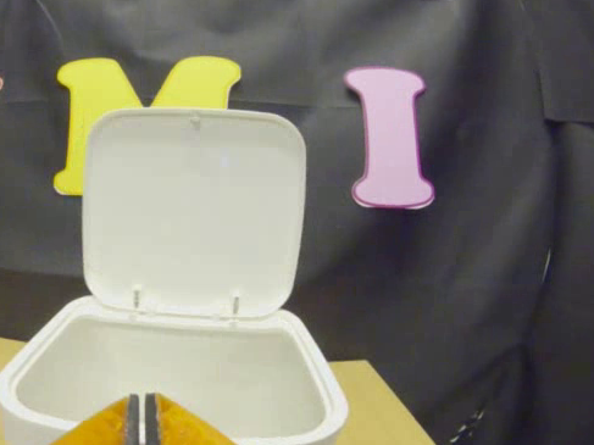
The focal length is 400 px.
Prompt: i need the depth for the point at (99, 282)
Measure in centimeters.
Response: 31.2

Prompt: I need to know if the point at (62, 126) is closer than 30 centimetres to the camera.
Response: no

Prompt: What is the depth value of the point at (120, 306)? Measure in centimeters.
Response: 32.3

Prompt: Kindly provide the distance between the point at (62, 126) and the point at (292, 341). Measure in centimeters.
Response: 62.8

Prompt: Measured from the camera, is the point at (292, 341) farther than the point at (100, 60)?
Response: no

